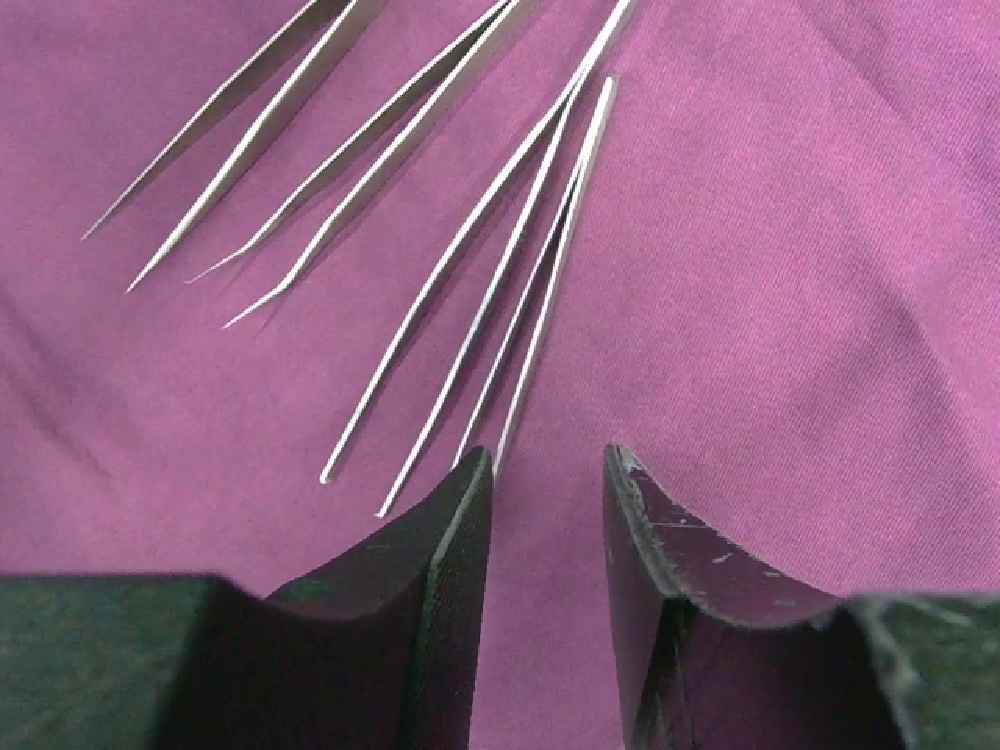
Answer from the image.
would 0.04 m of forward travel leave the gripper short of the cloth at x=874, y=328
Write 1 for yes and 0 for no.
0

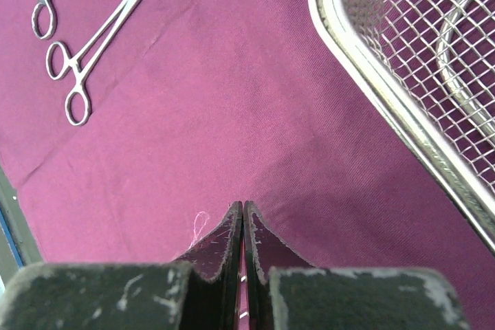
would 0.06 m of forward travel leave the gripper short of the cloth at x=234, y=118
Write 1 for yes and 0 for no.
0

